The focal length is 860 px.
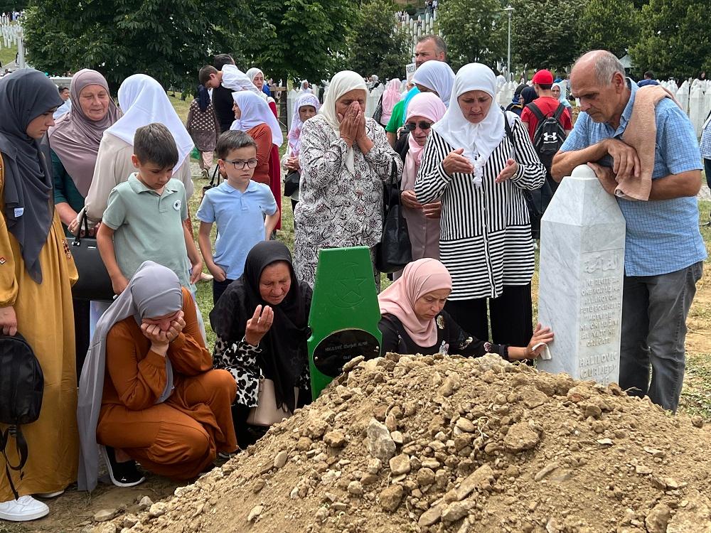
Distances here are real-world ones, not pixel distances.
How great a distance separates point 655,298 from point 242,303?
2.07 meters

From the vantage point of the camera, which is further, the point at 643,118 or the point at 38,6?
the point at 38,6

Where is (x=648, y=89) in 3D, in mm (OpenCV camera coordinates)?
(1377, -832, 4055)

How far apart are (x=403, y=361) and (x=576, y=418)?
805 millimetres

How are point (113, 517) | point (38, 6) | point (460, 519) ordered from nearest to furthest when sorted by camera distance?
point (460, 519)
point (113, 517)
point (38, 6)

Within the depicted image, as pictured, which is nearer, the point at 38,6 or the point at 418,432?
the point at 418,432

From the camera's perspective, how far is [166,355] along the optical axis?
4270 millimetres

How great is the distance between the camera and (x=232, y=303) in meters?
4.50

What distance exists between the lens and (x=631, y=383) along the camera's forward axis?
4594mm

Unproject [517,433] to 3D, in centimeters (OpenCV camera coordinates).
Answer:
(58, 59, 306)

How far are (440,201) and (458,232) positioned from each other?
322mm

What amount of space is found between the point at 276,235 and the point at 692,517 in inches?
305

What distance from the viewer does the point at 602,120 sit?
4.10m

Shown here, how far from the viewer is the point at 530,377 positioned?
342 cm

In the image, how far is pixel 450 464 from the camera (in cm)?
300

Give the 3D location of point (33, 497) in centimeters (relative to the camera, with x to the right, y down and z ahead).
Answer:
(-154, 110, 412)

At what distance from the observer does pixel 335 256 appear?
13.3ft

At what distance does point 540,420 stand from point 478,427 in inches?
9.1

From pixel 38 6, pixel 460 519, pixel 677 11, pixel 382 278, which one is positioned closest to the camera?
pixel 460 519

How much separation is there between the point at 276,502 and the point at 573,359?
1.73m

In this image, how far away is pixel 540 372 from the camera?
142 inches

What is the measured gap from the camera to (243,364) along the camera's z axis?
15.0ft

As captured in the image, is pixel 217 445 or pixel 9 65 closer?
pixel 217 445
